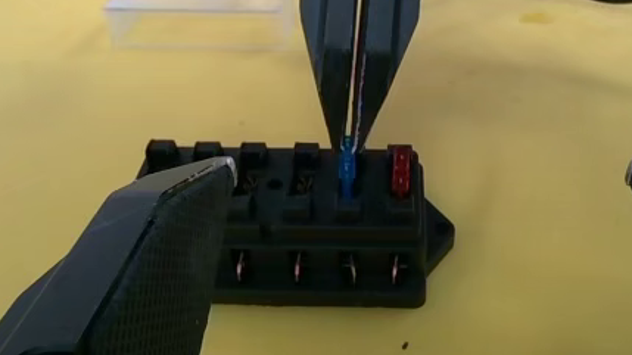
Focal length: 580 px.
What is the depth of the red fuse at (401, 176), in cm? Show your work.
Actual size: about 1.6 cm
Edge pixels: (401, 146), (401, 198)
Apparent size = 198 - 146 = 52 px
Depth = focal length * actual size / apparent size = 580 * 1.6 / 52 = 17.8 cm
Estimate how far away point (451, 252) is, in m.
0.189
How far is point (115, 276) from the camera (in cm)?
6.2
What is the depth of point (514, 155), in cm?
22.4
